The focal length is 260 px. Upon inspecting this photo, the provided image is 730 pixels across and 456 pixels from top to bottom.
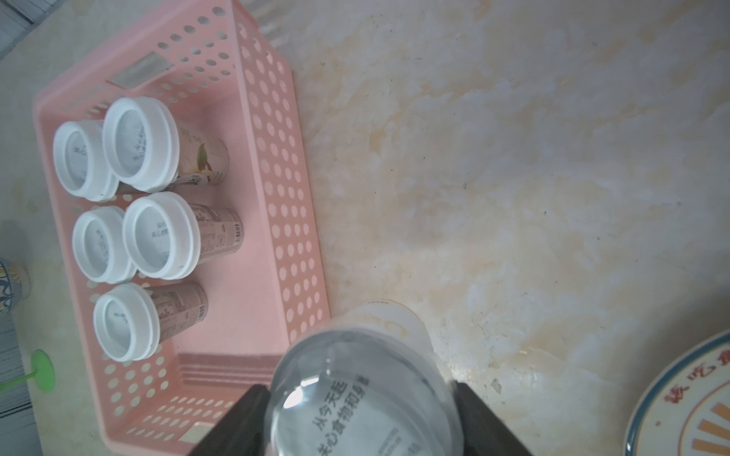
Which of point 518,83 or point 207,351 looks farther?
point 207,351

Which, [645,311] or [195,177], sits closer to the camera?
[645,311]

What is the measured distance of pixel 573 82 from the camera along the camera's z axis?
0.175 meters

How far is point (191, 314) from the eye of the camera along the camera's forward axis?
28.8cm

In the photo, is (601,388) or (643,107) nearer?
(643,107)

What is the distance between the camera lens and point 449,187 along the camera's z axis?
20.9cm

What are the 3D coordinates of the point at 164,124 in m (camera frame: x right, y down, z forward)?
(-0.157, -0.087, 0.204)

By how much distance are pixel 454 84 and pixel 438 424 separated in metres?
0.214

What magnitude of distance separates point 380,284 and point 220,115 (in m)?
0.237

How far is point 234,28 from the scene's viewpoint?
0.544 ft

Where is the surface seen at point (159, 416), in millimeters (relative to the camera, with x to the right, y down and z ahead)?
(-220, 179, 278)

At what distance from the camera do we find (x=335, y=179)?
0.790ft

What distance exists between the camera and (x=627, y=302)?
0.578ft

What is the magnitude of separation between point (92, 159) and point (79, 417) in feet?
1.642

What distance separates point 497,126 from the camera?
7.59 inches

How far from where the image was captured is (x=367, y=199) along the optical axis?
23.3 centimetres

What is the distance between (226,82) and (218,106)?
0.035 meters

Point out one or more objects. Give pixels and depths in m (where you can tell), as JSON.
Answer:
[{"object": "small white-lidded yogurt cup", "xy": [365, 378]}, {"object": "pink perforated plastic basket", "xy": [276, 158], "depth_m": 0.192}]
